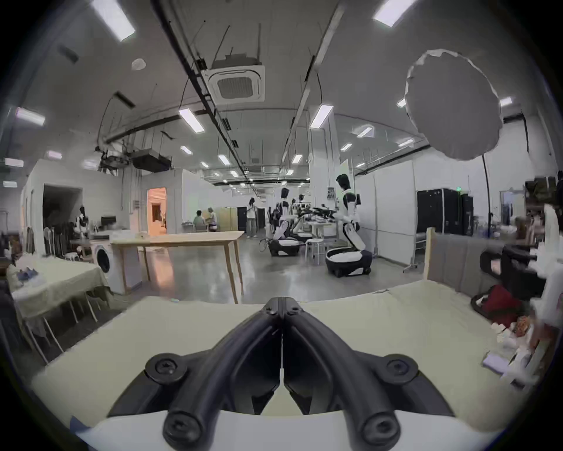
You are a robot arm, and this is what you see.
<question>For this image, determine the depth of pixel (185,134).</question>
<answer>6.39 m</answer>
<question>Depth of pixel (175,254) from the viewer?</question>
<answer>4.25 m</answer>
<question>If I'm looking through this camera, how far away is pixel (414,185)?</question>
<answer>2.04 m</answer>
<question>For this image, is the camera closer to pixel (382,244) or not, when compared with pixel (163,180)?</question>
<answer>Yes</answer>
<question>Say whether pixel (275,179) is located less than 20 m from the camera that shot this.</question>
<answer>Yes</answer>
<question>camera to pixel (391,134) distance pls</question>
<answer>6.38 m</answer>
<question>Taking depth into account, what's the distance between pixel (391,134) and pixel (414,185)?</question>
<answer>6.81 m</answer>
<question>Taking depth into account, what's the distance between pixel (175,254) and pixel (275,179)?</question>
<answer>6.05 m</answer>
